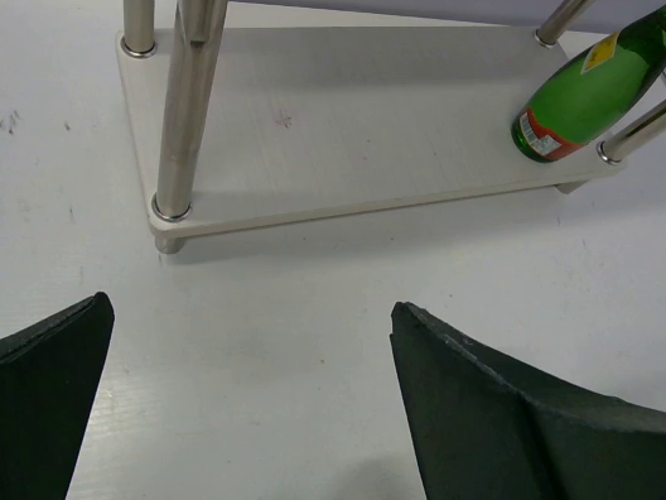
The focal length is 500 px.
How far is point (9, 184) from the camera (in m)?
0.416
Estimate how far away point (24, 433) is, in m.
0.098
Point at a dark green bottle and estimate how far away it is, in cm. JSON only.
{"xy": [592, 91], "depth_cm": 40.8}
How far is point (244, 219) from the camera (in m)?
0.381
